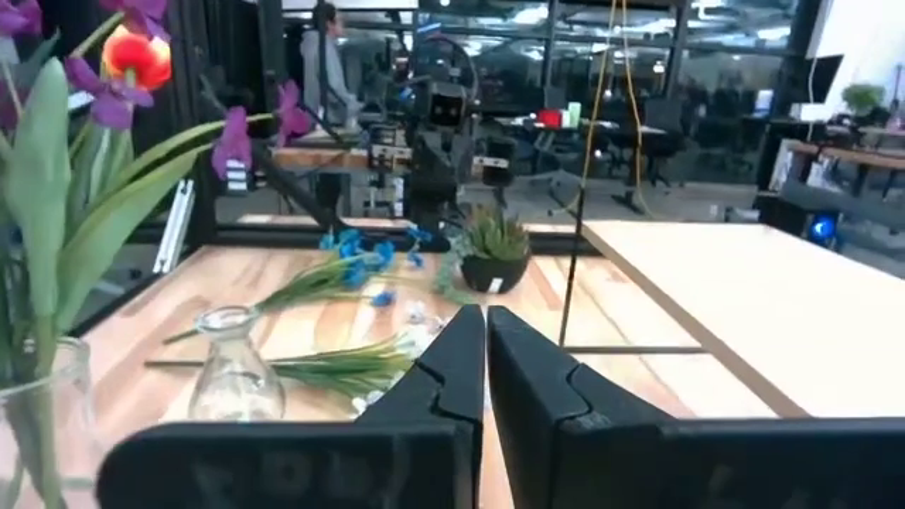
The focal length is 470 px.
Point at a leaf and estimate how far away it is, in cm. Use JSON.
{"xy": [36, 176], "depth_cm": 18.3}
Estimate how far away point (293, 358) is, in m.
0.429
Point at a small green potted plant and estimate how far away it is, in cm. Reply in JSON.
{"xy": [495, 238], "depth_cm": 57.5}
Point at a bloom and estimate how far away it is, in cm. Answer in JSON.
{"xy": [115, 94], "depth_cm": 20.3}
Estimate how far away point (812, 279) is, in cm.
32.7
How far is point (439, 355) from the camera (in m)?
0.078
